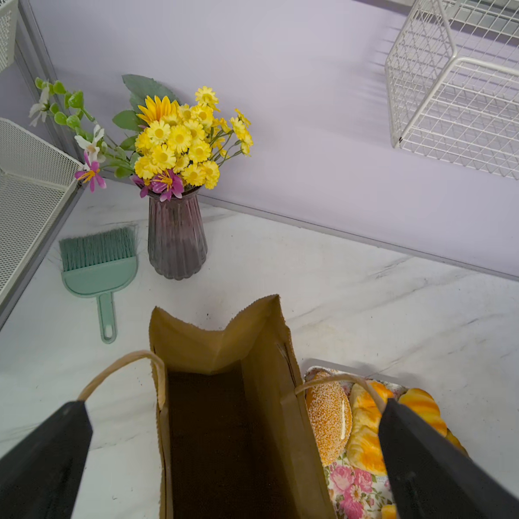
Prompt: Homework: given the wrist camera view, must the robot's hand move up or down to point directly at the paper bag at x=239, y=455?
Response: down

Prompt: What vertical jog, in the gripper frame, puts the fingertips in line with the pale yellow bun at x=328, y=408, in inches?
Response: 10.8 down

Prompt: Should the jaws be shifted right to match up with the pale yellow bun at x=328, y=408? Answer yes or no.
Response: yes

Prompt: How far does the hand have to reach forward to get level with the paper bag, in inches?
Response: 7.0

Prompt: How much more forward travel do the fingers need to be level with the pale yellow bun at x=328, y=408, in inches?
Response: 8.3

